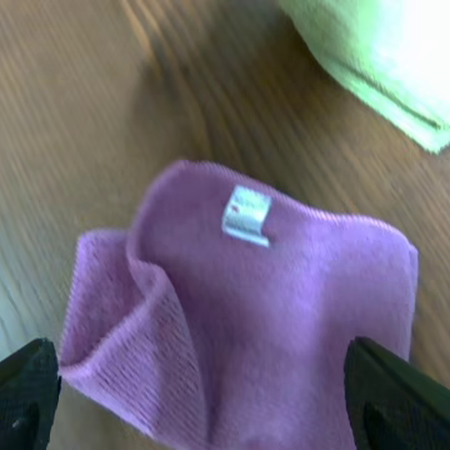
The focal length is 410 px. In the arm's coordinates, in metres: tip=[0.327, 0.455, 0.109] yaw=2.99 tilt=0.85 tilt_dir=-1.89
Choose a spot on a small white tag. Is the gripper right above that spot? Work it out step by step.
Small white tag: at (246, 206)
Going straight down, the gripper lands at: (160, 382)
Error right in the image ≈ 0.039 m
Error up in the image ≈ 0.081 m
Image right, in the arm's axes = (cos(yaw), sin(yaw)) = (cos(2.99), sin(2.99)) = (-0.989, 0.151)
Image up, in the arm's axes = (-sin(yaw), cos(yaw)) = (-0.151, -0.989)
Move = error right * image right + error up * image up = 0.039 * (-0.989, 0.151) + 0.081 * (-0.151, -0.989) = (-0.051, -0.074) m
Target = tip + move = (0.327, 0.455) + (-0.051, -0.074) = (0.276, 0.381) m
Length of the move = sqrt((-0.051)^2 + (-0.074)^2) = 0.090 m
Lined up (within 0.02 m)? 0.090 >= 0.02, so no
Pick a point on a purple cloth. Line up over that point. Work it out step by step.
Purple cloth: at (214, 320)
Going straight down, the gripper lands at: (160, 382)
Error right in the image ≈ 0.024 m
Error up in the image ≈ 0.027 m
Image right, in the arm's axes = (cos(yaw), sin(yaw)) = (cos(2.99), sin(2.99)) = (-0.989, 0.151)
Image up, in the arm's axes = (-sin(yaw), cos(yaw)) = (-0.151, -0.989)
Move = error right * image right + error up * image up = 0.024 * (-0.989, 0.151) + 0.027 * (-0.151, -0.989) = (-0.028, -0.023) m
Target = tip + move = (0.327, 0.455) + (-0.028, -0.023) = (0.299, 0.432) m
Length of the move = sqrt((-0.028)^2 + (-0.023)^2) = 0.036 m
Lined up already (within 0.02 m)? 0.036 >= 0.02, so no
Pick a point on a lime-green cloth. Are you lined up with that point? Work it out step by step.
Lime-green cloth: at (408, 50)
Going straight down, the gripper lands at: (160, 382)
Error right in the image ≈ 0.151 m
Error up in the image ≈ 0.201 m
Image right, in the arm's axes = (cos(yaw), sin(yaw)) = (cos(2.99), sin(2.99)) = (-0.989, 0.151)
Image up, in the arm's axes = (-sin(yaw), cos(yaw)) = (-0.151, -0.989)
Move = error right * image right + error up * image up = 0.151 * (-0.989, 0.151) + 0.201 * (-0.151, -0.989) = (-0.180, -0.176) m
Target = tip + move = (0.327, 0.455) + (-0.180, -0.176) = (0.147, 0.279) m
Length of the move = sqrt((-0.180)^2 + (-0.176)^2) = 0.252 m
Lined up (within 0.02 m)? 0.252 >= 0.02, so no
